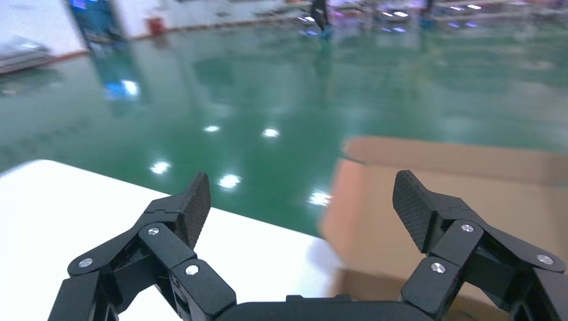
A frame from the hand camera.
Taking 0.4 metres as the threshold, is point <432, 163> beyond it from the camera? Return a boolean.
True
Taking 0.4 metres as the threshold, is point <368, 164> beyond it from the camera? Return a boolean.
True
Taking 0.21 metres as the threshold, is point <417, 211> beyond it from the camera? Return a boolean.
False
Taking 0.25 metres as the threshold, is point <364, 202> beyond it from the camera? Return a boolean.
True
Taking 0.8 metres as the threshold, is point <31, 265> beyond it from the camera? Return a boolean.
False
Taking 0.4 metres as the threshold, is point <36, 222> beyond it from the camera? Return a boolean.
True
